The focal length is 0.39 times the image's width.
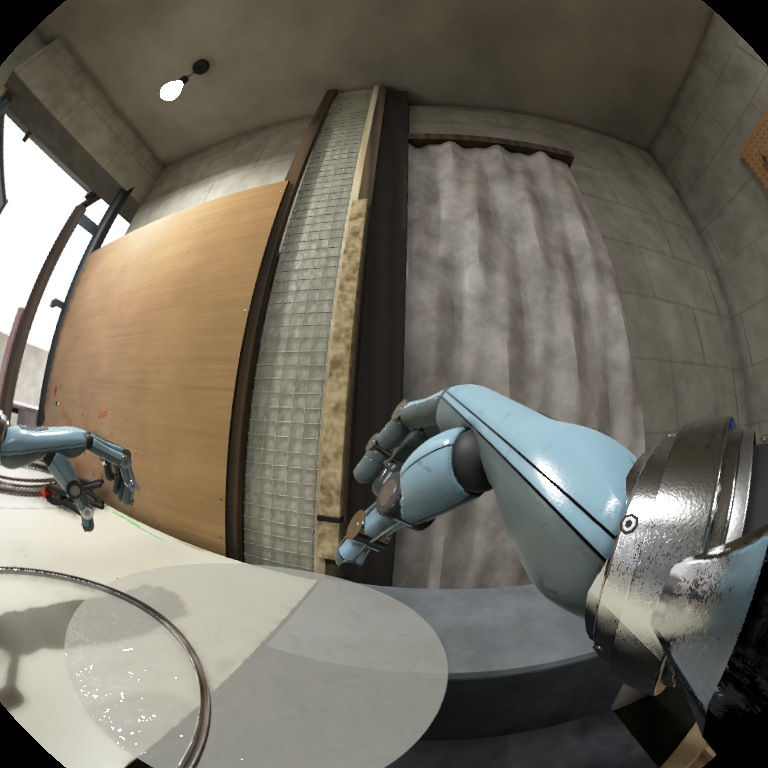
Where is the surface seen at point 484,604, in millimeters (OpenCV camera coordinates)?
(150, 329, 347)

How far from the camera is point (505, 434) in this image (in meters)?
0.087

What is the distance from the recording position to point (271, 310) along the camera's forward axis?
0.618 m

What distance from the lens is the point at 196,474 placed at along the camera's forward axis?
1.688 ft

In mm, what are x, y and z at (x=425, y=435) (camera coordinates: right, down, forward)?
(30, 38, 217)

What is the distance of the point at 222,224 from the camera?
0.664m

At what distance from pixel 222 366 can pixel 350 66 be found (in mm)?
1285

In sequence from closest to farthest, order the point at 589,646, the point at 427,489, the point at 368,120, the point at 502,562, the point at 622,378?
the point at 427,489
the point at 589,646
the point at 502,562
the point at 622,378
the point at 368,120

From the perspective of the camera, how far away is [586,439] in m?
0.062

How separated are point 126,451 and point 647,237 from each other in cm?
144.3

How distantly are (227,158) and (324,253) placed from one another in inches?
39.89

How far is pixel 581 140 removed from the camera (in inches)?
31.58

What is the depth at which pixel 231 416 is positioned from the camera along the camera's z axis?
1.754 ft

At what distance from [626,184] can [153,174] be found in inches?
91.53

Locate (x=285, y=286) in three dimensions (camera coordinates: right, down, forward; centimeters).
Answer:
(-22.0, -21.8, 62.3)

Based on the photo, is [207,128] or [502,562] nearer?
[502,562]

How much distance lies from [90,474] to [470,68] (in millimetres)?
1966

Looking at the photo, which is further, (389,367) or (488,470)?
(389,367)

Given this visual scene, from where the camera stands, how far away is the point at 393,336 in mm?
592

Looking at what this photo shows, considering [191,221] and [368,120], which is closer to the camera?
[191,221]

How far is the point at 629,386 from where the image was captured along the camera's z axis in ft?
1.707

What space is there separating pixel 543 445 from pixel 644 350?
859mm

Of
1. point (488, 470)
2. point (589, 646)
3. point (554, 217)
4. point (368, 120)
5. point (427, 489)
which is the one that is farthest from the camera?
point (368, 120)
